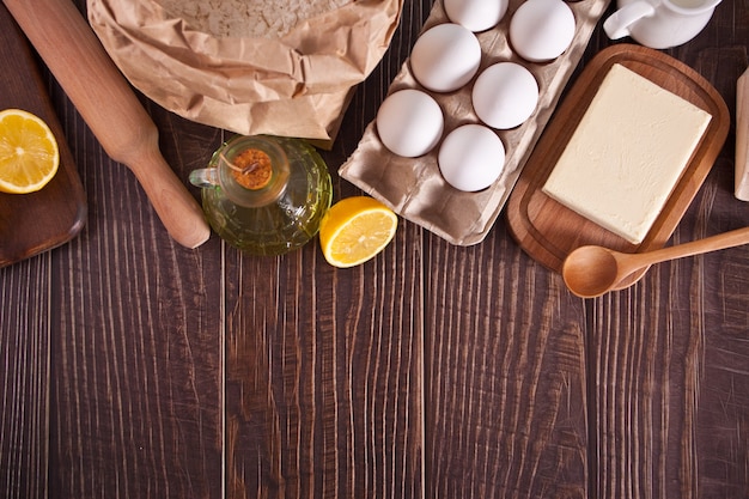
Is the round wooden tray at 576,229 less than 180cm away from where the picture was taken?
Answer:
Yep.
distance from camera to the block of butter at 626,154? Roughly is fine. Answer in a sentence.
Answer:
Its depth is about 77cm.
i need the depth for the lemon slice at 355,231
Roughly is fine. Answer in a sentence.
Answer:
I'd estimate 76cm.
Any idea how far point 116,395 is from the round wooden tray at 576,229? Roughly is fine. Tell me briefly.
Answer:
Roughly 35cm in a straight line.
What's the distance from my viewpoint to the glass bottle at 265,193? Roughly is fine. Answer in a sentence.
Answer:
The camera is 74cm from the glass bottle at 265,193.
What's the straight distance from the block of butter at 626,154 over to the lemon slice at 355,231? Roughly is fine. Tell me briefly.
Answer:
Just about 19cm.
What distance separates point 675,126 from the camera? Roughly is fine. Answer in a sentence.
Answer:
Point 675,126 sits about 77cm away.
